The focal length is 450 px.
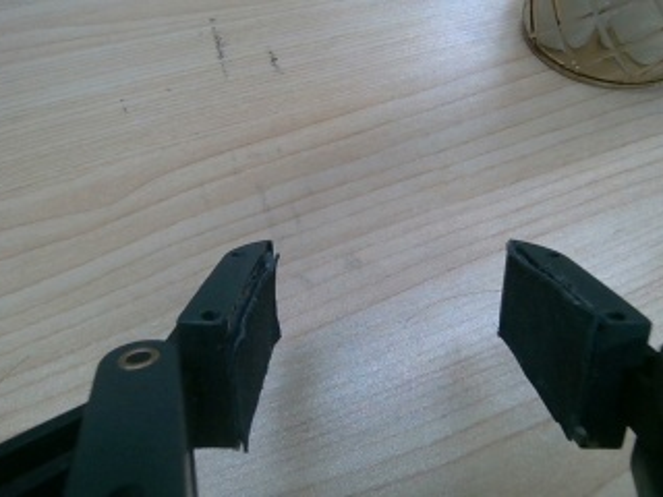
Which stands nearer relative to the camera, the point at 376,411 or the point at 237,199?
the point at 376,411

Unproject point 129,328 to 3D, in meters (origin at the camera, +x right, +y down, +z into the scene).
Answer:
(-0.061, 0.024, 0.137)

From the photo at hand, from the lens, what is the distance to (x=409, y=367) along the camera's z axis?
12.6 cm

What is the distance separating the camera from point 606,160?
0.16m

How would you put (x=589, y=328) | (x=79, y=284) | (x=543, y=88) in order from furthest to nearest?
(x=543, y=88), (x=79, y=284), (x=589, y=328)

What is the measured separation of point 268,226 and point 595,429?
10.8 cm

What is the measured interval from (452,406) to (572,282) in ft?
0.18

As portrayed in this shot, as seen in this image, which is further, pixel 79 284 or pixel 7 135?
pixel 7 135

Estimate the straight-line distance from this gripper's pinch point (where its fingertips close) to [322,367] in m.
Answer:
0.04

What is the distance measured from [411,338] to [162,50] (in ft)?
0.54

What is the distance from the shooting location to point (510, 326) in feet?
0.33

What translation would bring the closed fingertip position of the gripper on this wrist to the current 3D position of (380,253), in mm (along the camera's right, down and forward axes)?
(3, 0, 32)

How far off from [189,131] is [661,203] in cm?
17.0

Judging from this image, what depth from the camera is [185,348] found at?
0.07 meters

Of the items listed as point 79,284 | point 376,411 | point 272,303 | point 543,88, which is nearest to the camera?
point 272,303

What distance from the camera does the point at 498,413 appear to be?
4.66 inches

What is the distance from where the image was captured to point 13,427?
0.411 ft

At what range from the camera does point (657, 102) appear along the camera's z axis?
0.17 m

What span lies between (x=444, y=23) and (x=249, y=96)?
9.2 centimetres

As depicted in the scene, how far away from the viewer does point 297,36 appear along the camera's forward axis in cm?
19.8

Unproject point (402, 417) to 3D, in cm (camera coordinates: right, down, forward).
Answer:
(1.9, 4.5, 11.9)

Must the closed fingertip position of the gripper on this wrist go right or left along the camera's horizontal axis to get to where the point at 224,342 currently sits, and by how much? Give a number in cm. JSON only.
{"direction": "left", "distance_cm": 2.9}

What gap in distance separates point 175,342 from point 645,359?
0.242ft

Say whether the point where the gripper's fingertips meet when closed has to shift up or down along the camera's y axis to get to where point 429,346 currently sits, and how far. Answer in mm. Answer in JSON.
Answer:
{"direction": "down", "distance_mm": 26}

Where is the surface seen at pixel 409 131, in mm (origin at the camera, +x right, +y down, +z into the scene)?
(29, -44, 168)

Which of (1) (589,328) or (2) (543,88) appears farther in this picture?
(2) (543,88)

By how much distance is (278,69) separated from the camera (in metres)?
0.19
